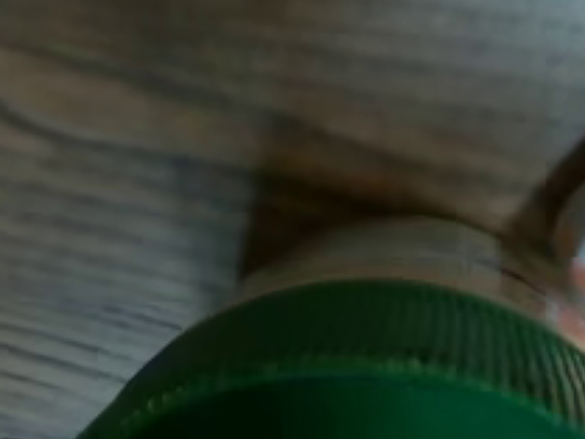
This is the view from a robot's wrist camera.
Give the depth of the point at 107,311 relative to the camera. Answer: 16.7cm
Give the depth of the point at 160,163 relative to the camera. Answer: 15.5cm
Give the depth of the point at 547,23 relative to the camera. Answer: 13.9cm
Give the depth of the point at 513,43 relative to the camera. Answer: 14.1cm
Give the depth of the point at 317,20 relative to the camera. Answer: 14.3cm
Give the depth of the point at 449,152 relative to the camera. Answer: 14.9cm
